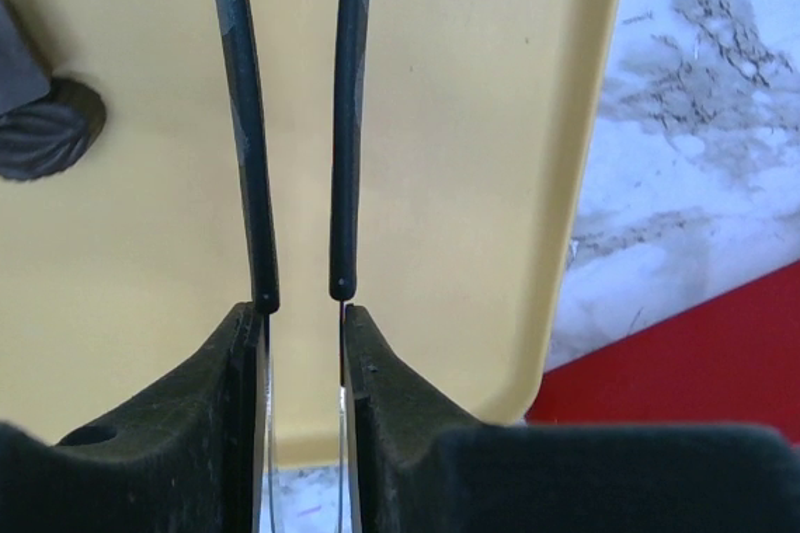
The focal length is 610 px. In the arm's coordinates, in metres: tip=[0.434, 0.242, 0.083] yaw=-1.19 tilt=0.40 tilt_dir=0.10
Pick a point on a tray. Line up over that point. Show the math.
Tray: at (65, 279)
Where the gripper would land: (291, 212)
Gap right in the image ≈ -0.077 m
Gap up in the image ≈ -0.021 m
Image right, in the arm's axes = (cos(yaw), sin(yaw)) = (cos(-1.19), sin(-1.19)) = (0.372, -0.928)
Image up, in the arm's axes = (-sin(yaw), cos(yaw)) = (0.928, 0.372)
Move = gap right × image right + gap up × image up = -0.077 × (0.372, -0.928) + (-0.021) × (0.928, 0.372) = (-0.048, 0.064) m
New position = tip + move = (0.434, 0.242) + (-0.048, 0.064) = (0.386, 0.306) m
Distance to move = √((-0.048)² + 0.064²) = 0.080 m
Already lined up (within 0.02 m)? 0.080 ≥ 0.02, so no
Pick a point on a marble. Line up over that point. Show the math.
Marble: at (755, 150)
Where the gripper would land: (291, 212)
Gap right in the image ≈ 0.165 m
Gap up in the image ≈ 0.013 m
Image right, in the arm's axes = (cos(yaw), sin(yaw)) = (cos(-1.19), sin(-1.19)) = (0.372, -0.928)
Image up, in the arm's axes = (-sin(yaw), cos(yaw)) = (0.928, 0.372)
Move = gap right × image right + gap up × image up = 0.165 × (0.372, -0.928) + 0.013 × (0.928, 0.372) = (0.073, -0.148) m
New position = tip + move = (0.434, 0.242) + (0.073, -0.148) = (0.507, 0.094) m
Distance to move = √(0.073² + (-0.148)²) = 0.165 m
Already lined up (within 0.02 m)? 0.165 ≥ 0.02, so no
